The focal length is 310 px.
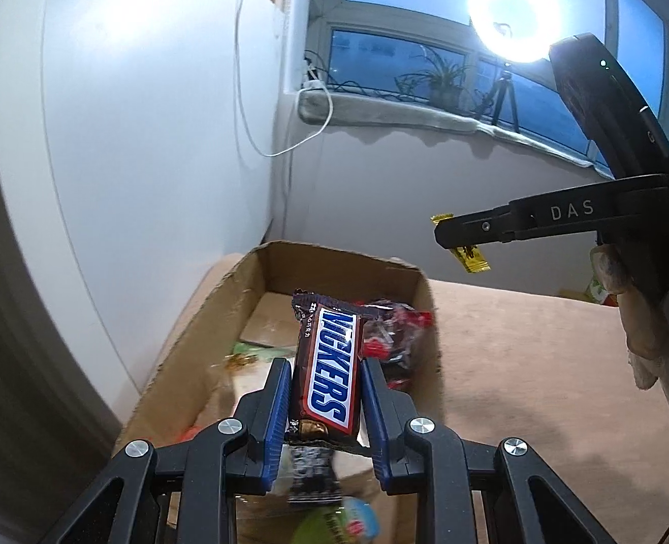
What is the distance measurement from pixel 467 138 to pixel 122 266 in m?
0.740

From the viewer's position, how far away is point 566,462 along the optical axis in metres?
0.182

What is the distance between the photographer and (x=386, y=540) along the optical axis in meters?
0.141

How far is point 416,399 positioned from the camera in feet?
0.698

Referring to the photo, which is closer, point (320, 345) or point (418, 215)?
point (320, 345)

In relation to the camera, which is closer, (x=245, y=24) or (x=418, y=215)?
(x=245, y=24)

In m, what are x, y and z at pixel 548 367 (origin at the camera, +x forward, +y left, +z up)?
(0.281, -0.244, -0.104)

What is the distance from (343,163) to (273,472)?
72.2 cm

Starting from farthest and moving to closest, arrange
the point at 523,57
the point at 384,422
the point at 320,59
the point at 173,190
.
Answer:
the point at 320,59 → the point at 523,57 → the point at 173,190 → the point at 384,422

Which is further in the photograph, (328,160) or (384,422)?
(328,160)

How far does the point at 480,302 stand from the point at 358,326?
11.50 inches

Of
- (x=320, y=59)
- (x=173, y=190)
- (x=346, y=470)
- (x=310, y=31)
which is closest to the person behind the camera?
(x=346, y=470)

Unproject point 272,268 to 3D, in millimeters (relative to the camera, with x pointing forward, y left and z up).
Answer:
(322, 65, 4)

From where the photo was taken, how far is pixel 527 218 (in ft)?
0.371

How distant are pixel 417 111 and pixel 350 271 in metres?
0.522

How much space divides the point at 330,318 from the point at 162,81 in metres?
0.240

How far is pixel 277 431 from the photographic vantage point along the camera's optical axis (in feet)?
0.262

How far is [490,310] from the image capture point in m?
0.354

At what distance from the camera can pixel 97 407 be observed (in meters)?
0.167

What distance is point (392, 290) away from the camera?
1.012ft

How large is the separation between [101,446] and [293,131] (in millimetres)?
694

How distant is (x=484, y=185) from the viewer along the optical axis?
28.33 inches

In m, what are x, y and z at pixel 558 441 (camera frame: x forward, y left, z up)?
(0.203, -0.211, -0.153)
